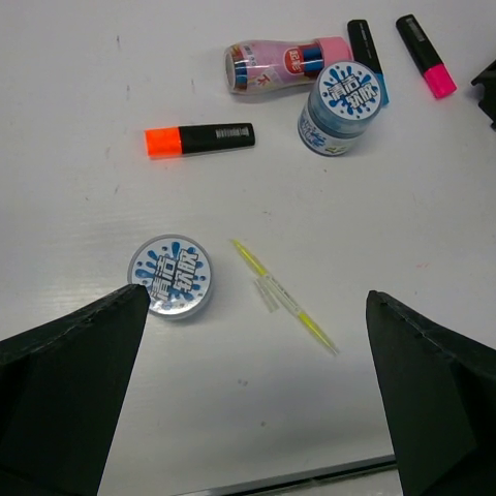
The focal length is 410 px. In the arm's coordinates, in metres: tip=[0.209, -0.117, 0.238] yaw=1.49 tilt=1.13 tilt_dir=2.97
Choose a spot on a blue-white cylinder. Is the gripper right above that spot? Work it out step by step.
Blue-white cylinder: pixel (345, 100)
Going straight down, the gripper lands at: (214, 328)
Gap right in the image ≈ 0.101 m
Gap up in the image ≈ 0.197 m
Image right, in the arm's axes = (cos(yaw), sin(yaw)) = (cos(1.49), sin(1.49)) = (0.081, 0.997)
Image up, in the arm's axes = (-sin(yaw), cos(yaw)) = (-0.997, 0.081)
Move = gap right × image right + gap up × image up = 0.101 × (0.081, 0.997) + 0.197 × (-0.997, 0.081) = (-0.188, 0.117) m
Target = tip + move = (0.209, -0.117) + (-0.188, 0.117) = (0.021, 0.000) m
Length of the move = √((-0.188)² + 0.117²) = 0.221 m
Lined up (within 0.02 m)? 0.221 ≥ 0.02, so no
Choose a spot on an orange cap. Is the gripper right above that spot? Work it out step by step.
Orange cap: pixel (163, 142)
Going straight down, the gripper lands at: (214, 328)
Gap right in the image ≈ -0.057 m
Gap up in the image ≈ 0.169 m
Image right, in the arm's axes = (cos(yaw), sin(yaw)) = (cos(1.49), sin(1.49)) = (0.081, 0.997)
Image up, in the arm's axes = (-sin(yaw), cos(yaw)) = (-0.997, 0.081)
Move = gap right × image right + gap up × image up = -0.057 × (0.081, 0.997) + 0.169 × (-0.997, 0.081) = (-0.173, -0.043) m
Target = tip + move = (0.209, -0.117) + (-0.173, -0.043) = (0.036, -0.160) m
Length of the move = √((-0.173)² + (-0.043)²) = 0.178 m
Lined up (within 0.02 m)? 0.178 ≥ 0.02, so no
